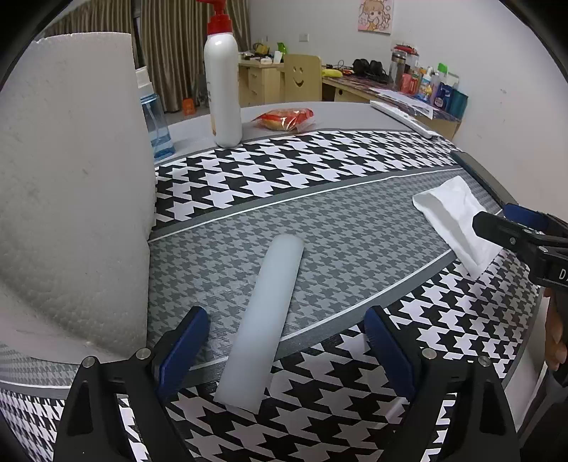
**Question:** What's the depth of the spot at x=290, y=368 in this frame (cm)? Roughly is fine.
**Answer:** 10 cm

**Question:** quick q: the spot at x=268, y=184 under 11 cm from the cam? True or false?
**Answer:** false

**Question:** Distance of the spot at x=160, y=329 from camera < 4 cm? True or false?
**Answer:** false

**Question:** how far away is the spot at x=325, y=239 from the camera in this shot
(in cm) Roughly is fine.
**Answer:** 16 cm

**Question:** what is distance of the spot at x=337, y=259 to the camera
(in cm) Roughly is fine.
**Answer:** 15 cm

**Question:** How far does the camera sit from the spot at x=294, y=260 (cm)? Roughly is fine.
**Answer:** 13 cm

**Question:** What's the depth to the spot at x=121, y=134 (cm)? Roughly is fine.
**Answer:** 10 cm

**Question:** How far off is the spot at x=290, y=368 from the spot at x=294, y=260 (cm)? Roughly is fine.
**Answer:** 6 cm

